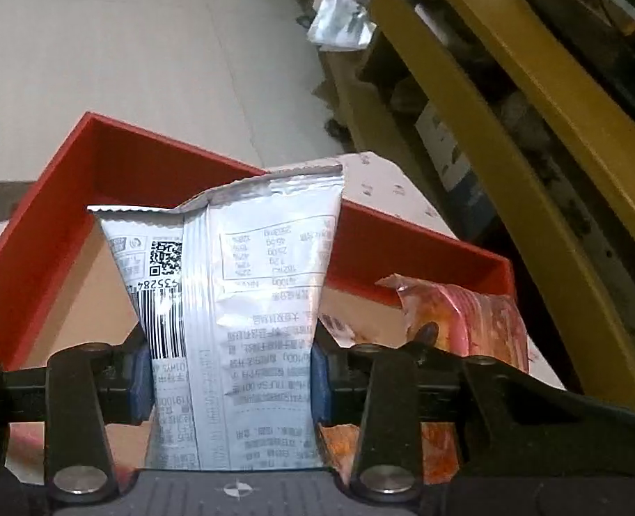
Q1. In this picture, how far from the camera is the long wooden cabinet at [551, 83]? (in centimeters) Just the number.
A1. 44.6

Q2. Which one is more in the foreground, pixel [3, 264] or pixel [594, 22]?
A2. pixel [3, 264]

Q3. Could you tell me how far apart the long wooden cabinet at [551, 83] and pixel [3, 264] really are? (in centimeters) Just the number.
A3. 47.2

Q4. What is the depth value of pixel [150, 76]? (in centimeters) Just the number.
A4. 86.6

Q5. In this photo, does pixel [76, 67] lie less than 200 centimetres from the point the shot was taken from? Answer yes or no.
A5. yes

Q6. Q: distance between pixel [76, 67] and pixel [150, 76]? (in centimeters) Just the number.
A6. 13.7

Q7. which one closer to camera, pixel [428, 379] or pixel [359, 106]?
A7. pixel [428, 379]

Q8. Estimate depth: pixel [228, 412]. (in centimeters) Just the number.
A8. 11.6

